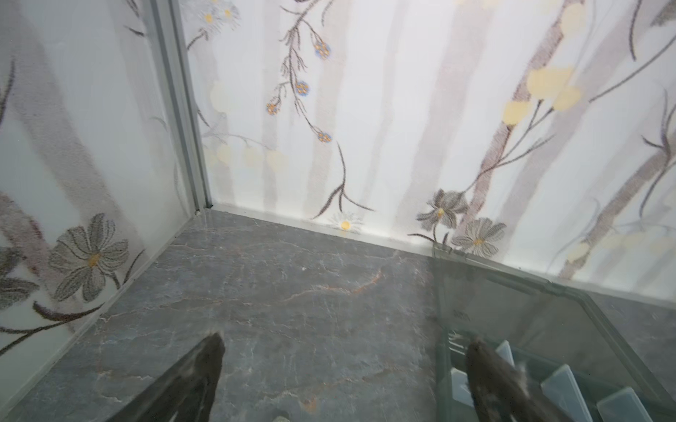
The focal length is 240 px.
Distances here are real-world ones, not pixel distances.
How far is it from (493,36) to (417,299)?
1.273 feet

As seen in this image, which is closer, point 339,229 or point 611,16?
point 611,16

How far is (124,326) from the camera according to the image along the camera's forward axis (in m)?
0.313

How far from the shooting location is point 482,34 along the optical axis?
0.340 m

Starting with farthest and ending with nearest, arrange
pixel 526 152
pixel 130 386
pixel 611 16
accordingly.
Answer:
pixel 526 152 → pixel 611 16 → pixel 130 386

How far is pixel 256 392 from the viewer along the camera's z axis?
280mm

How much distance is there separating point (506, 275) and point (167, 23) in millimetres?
697

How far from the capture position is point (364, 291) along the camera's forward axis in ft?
1.327

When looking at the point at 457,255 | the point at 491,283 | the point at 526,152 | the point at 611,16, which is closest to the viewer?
the point at 611,16

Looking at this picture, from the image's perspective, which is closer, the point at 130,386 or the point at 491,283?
the point at 130,386

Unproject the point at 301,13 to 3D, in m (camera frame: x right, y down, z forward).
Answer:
(-0.051, -0.267, 0.350)

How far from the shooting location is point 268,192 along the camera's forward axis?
51.9 cm

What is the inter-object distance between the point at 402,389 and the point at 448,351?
0.238ft

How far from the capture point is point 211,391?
96mm

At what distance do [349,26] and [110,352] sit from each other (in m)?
0.496

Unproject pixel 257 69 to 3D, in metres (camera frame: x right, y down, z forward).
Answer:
(-0.129, -0.215, 0.395)

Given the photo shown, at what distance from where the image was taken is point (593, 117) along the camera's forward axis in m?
0.377

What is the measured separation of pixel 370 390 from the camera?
0.297 metres

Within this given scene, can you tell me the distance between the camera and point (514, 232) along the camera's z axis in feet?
1.633

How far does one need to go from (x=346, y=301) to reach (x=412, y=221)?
0.739ft

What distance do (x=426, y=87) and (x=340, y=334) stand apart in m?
0.374

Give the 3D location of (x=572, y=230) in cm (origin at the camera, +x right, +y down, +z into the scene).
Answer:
(47.3, 3.7, 48.0)

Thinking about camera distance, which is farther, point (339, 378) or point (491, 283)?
point (491, 283)
